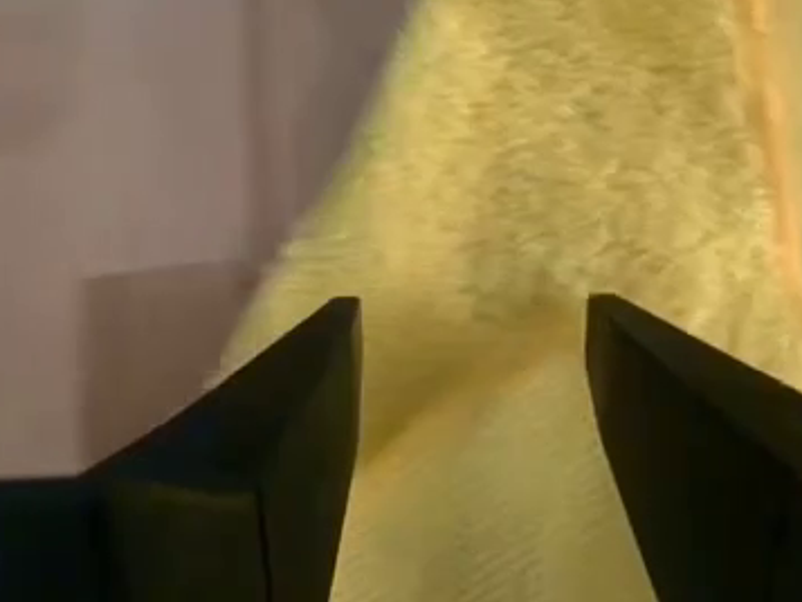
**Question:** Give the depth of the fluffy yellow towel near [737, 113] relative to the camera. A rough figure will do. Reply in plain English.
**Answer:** Depth: 138 mm.

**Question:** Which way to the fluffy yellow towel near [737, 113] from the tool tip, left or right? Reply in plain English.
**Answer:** Right, that's it.

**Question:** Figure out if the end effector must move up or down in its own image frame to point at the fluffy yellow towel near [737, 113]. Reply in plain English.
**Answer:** It has to go up to point at the fluffy yellow towel near [737, 113].

